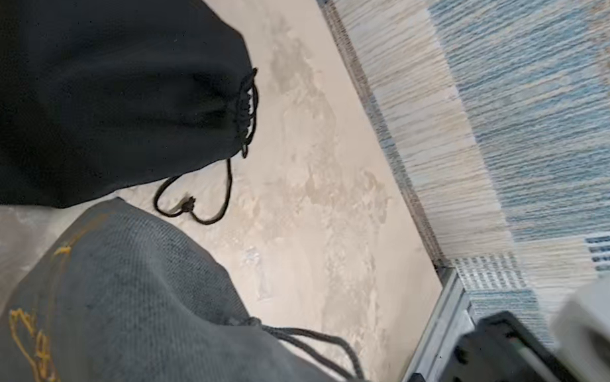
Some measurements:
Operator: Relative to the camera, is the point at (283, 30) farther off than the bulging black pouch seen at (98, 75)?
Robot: Yes
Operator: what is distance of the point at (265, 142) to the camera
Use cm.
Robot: About 50.0 cm
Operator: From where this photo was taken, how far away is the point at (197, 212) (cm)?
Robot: About 40.8 cm
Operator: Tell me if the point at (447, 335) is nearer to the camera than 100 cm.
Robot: Yes
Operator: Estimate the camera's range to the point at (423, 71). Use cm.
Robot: About 66.9 cm
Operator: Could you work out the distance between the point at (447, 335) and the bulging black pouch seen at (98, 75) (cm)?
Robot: About 62.5 cm
